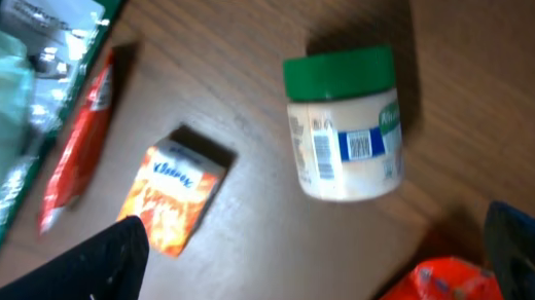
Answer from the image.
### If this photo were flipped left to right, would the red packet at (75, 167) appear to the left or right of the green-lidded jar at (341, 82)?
right

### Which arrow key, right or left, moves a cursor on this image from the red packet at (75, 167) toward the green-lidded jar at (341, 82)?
right

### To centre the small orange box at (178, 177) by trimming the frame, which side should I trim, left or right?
right

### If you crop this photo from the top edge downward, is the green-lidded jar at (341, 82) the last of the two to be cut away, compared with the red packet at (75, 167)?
no

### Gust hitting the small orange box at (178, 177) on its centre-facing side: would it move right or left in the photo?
left

